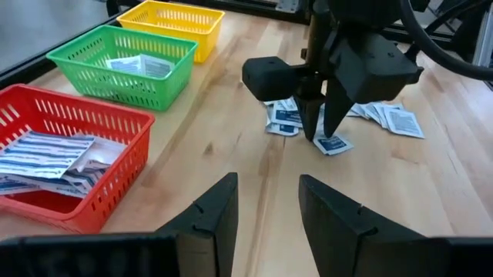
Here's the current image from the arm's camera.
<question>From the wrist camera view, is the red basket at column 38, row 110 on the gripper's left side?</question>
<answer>Yes.</answer>
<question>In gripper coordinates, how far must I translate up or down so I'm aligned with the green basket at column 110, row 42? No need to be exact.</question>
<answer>Up by 7 cm.</answer>
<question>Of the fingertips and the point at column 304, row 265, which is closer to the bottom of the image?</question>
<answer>The point at column 304, row 265.</answer>
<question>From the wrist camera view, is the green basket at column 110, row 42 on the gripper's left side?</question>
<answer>Yes.</answer>
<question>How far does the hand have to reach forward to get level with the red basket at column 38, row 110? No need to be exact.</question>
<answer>Roughly 15 cm.</answer>
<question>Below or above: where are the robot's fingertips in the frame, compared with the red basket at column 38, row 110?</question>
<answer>Below.</answer>
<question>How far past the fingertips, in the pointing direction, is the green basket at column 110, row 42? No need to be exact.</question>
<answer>Roughly 30 cm.</answer>
